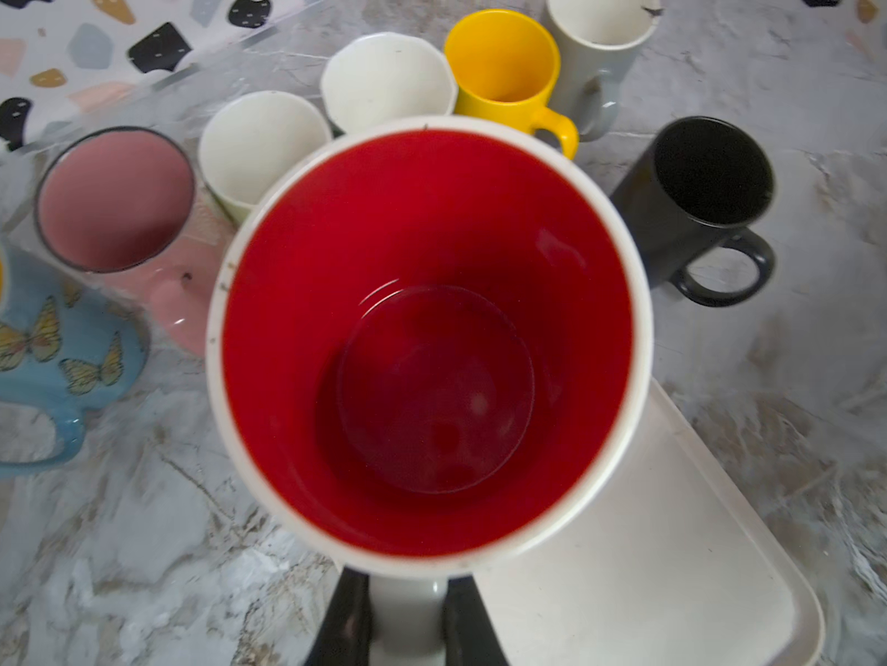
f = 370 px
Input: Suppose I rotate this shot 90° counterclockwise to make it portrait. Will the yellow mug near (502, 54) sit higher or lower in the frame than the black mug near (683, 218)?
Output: Lower.
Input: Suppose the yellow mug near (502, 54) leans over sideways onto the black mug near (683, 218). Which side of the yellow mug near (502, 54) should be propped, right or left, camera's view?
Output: Right.
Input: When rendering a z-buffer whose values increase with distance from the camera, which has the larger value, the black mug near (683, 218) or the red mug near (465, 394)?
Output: The black mug.
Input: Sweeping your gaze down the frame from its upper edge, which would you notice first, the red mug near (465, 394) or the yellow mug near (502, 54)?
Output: The yellow mug.
